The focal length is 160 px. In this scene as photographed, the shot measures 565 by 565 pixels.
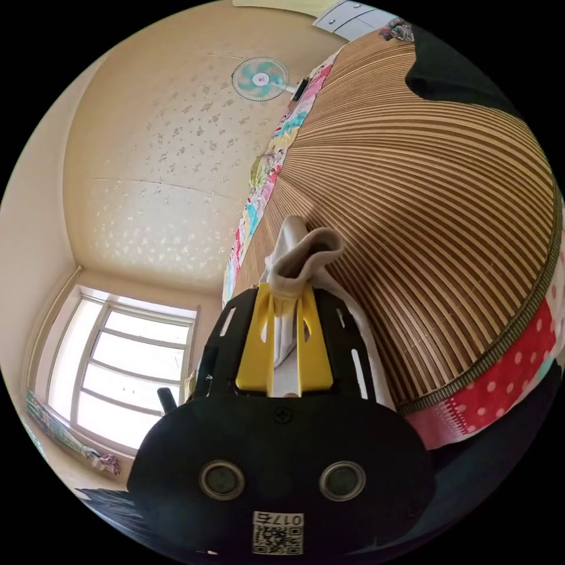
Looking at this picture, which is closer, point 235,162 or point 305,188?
point 305,188

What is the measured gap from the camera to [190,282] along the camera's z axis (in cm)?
204.0

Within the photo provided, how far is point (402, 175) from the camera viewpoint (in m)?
0.145

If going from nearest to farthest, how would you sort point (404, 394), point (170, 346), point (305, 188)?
point (404, 394)
point (305, 188)
point (170, 346)

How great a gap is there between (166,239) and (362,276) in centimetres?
203.2

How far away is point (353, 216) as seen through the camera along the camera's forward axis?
225mm

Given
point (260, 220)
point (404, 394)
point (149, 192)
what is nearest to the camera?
point (404, 394)

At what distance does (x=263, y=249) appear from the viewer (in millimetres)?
659

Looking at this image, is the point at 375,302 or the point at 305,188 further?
the point at 305,188

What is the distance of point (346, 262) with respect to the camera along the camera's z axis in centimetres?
22.6

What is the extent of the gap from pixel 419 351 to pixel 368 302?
81 millimetres

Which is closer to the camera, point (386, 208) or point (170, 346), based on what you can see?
point (386, 208)

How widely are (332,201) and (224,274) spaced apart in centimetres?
194.1

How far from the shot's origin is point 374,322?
6.53 inches

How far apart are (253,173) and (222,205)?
0.515 metres

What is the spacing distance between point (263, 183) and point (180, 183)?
0.903m

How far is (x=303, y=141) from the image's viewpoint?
0.469 metres

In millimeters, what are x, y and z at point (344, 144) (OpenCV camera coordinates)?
(131, -303, 256)

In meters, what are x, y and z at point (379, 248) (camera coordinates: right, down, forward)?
(0.117, -0.047, 0.176)

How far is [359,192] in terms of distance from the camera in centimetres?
21.8

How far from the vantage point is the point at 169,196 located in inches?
49.18

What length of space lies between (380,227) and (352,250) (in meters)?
0.052

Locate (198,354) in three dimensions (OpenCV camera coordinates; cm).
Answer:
(-96.5, 75.6, 166.6)
